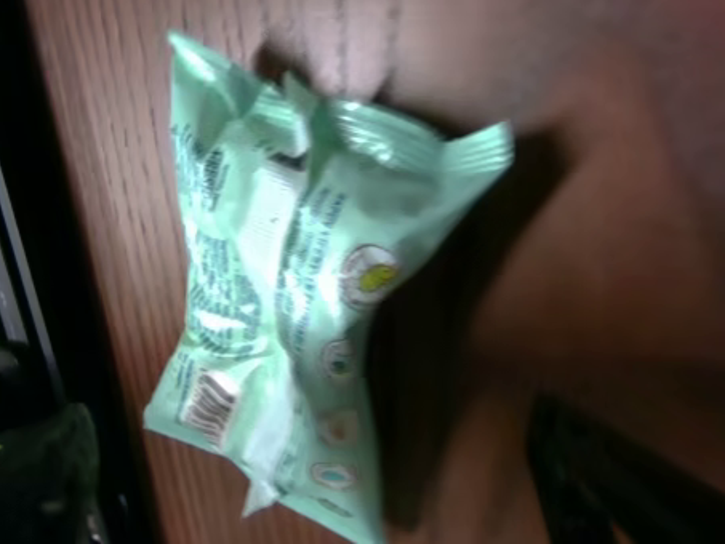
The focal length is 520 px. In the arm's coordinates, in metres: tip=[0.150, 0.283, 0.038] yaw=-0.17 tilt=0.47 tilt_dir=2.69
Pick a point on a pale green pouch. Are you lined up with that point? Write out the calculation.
Pale green pouch: at (328, 191)
Going straight down, the gripper lands at: (337, 395)
Error right in the image ≈ -0.003 m
Error up in the image ≈ 0.043 m
Image right, in the arm's axes = (cos(yaw), sin(yaw)) = (cos(-0.17), sin(-0.17)) = (0.986, -0.169)
Image up, in the arm's axes = (-sin(yaw), cos(yaw)) = (0.169, 0.986)
Move = error right × image right + error up × image up = -0.003 × (0.986, -0.169) + 0.043 × (0.169, 0.986) = (0.004, 0.043) m
New position = tip + move = (0.150, 0.283) + (0.004, 0.043) = (0.154, 0.326) m
Distance to move = √(0.004² + 0.043²) = 0.043 m
Lined up (within 0.02 m)? 0.043 ≥ 0.02, so no
